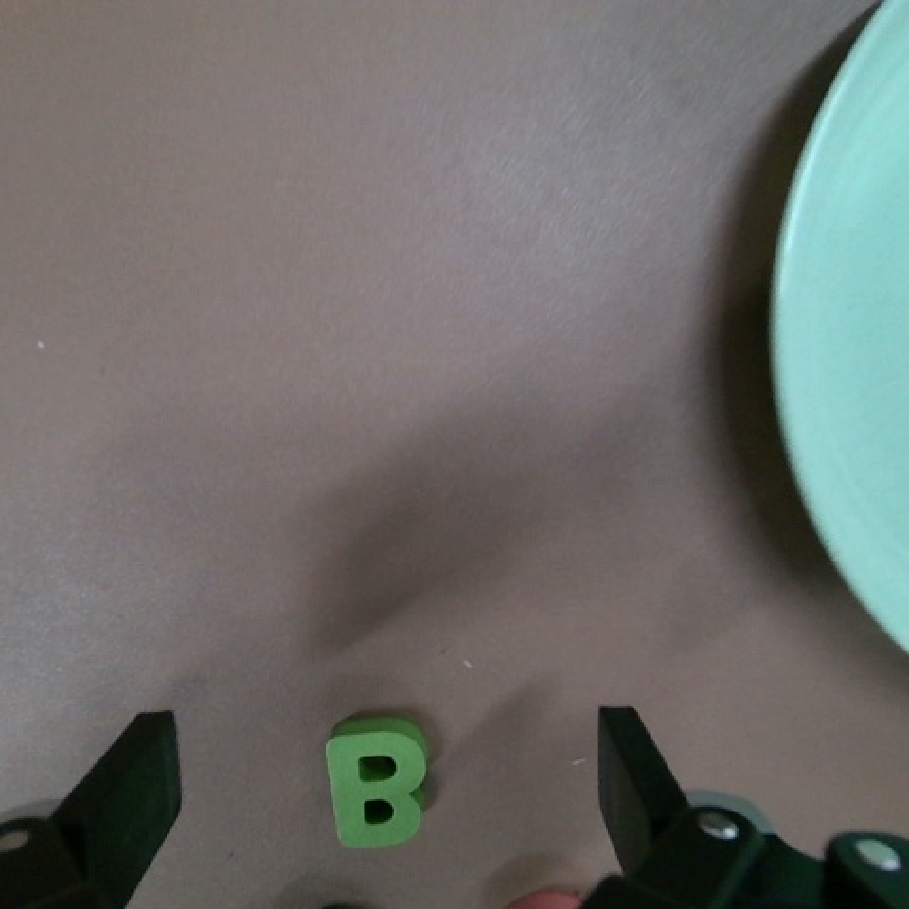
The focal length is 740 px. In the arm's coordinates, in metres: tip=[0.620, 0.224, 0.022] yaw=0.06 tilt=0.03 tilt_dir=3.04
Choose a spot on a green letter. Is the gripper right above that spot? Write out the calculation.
Green letter: at (375, 756)
Spot straight below the gripper: (396, 676)
Offset right in the picture: about -0.005 m
Offset up in the picture: about -0.022 m
Picture right, in the arm's axes = (cos(yaw), sin(yaw)) = (cos(0.06), sin(0.06)) = (0.998, 0.060)
Picture up, in the arm's axes = (-sin(yaw), cos(yaw)) = (-0.060, 0.998)
Move = offset right * picture right + offset up * picture up = -0.005 * (0.998, 0.060) + (-0.022) * (-0.060, 0.998) = (-0.004, -0.022) m
Goal = tip + move = (0.620, 0.224) + (-0.004, -0.022) = (0.616, 0.202) m
Length of the move = sqrt((-0.004)^2 + (-0.022)^2) = 0.022 m
Lined up (within 0.02 m)? 0.022 >= 0.02, so no
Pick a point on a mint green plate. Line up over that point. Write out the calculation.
Mint green plate: at (906, 307)
Spot straight below the gripper: (396, 676)
Offset right in the picture: about 0.124 m
Offset up in the picture: about 0.093 m
Picture right, in the arm's axes = (cos(yaw), sin(yaw)) = (cos(0.06), sin(0.06)) = (0.998, 0.060)
Picture up, in the arm's axes = (-sin(yaw), cos(yaw)) = (-0.060, 0.998)
Move = offset right * picture right + offset up * picture up = 0.124 * (0.998, 0.060) + 0.093 * (-0.060, 0.998) = (0.118, 0.100) m
Goal = tip + move = (0.620, 0.224) + (0.118, 0.100) = (0.738, 0.324) m
Length of the move = sqrt(0.118^2 + 0.100^2) = 0.155 m
Already lined up (within 0.02 m)? 0.155 >= 0.02, so no
